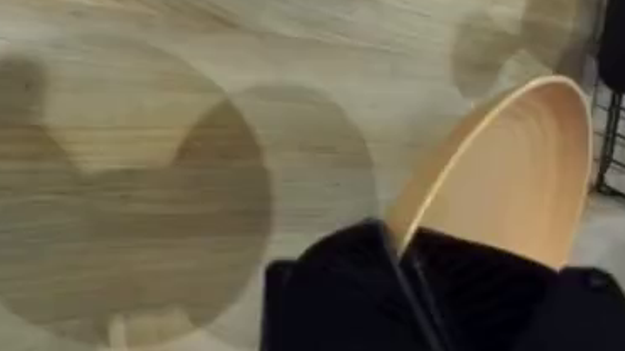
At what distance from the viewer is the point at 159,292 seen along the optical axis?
37.3 centimetres

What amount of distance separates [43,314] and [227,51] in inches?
7.85

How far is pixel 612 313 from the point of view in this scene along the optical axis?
15.8 centimetres

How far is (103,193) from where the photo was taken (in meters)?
0.35

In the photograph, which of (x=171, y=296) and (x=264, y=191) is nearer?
(x=171, y=296)

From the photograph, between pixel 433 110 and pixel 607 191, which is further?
pixel 607 191

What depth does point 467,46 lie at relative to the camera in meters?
0.54

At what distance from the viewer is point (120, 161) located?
0.36 meters

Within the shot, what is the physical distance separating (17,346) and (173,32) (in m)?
0.21

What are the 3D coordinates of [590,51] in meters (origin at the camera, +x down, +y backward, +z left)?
(-0.122, -0.641, -0.272)

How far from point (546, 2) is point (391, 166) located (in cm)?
24.7

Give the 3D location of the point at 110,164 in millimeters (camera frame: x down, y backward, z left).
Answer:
(-7, -356, 120)

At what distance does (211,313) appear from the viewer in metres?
0.39

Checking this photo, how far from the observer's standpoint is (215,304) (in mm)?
396

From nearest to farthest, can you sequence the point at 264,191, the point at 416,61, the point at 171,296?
the point at 171,296 < the point at 264,191 < the point at 416,61

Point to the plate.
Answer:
(505, 178)

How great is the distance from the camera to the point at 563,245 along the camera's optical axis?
0.27 metres

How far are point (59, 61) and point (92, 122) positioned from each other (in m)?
0.04
